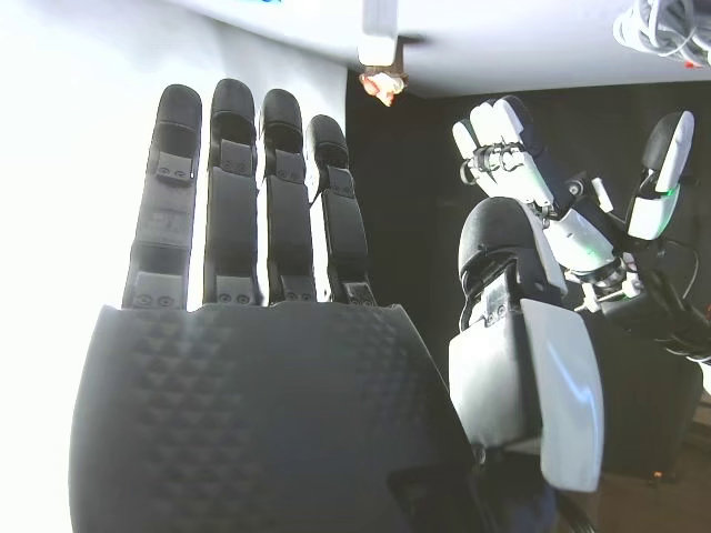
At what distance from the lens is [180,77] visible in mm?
421

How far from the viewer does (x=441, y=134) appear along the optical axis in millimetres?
752
